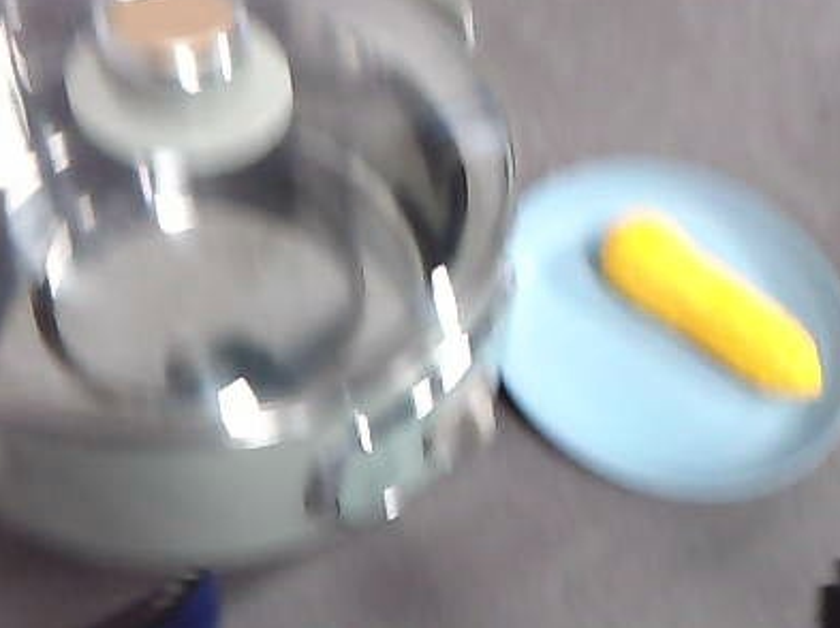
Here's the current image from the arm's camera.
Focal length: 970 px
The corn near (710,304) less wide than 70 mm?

Yes

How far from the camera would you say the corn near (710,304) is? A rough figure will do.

481 mm

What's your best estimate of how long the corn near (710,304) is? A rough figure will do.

134 mm

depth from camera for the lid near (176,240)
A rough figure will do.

447 mm

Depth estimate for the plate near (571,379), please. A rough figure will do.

479 mm

